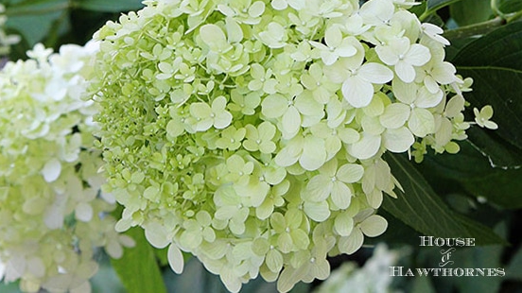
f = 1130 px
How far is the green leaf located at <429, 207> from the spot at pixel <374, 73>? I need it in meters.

0.117 m

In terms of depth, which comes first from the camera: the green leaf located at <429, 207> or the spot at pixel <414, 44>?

the spot at pixel <414, 44>

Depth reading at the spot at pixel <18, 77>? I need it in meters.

0.668 m

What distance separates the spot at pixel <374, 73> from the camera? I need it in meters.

0.491 m

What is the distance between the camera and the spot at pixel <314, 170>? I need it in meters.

0.501 m

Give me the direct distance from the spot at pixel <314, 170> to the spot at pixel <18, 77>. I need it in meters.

0.234 m

